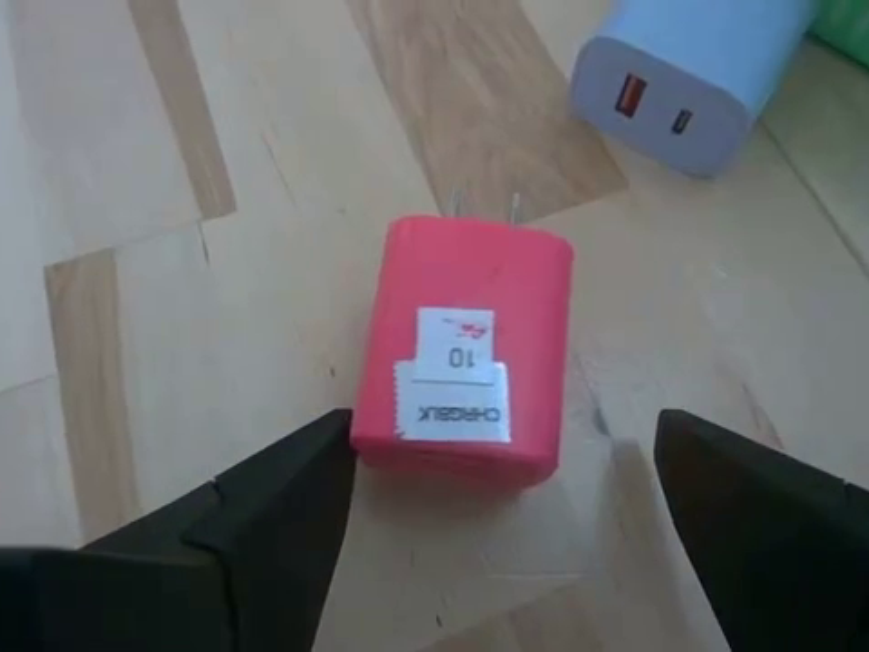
[request] Which half of the photo could be discarded by mistake without losing the pale lavender block near (696, 82), right or left?
Options: right | left
[reply] left
[request] Which direction, left or right, would you tug the pale lavender block near (696, 82) to get it nearer the middle of the image?
Options: right | left
[reply] left
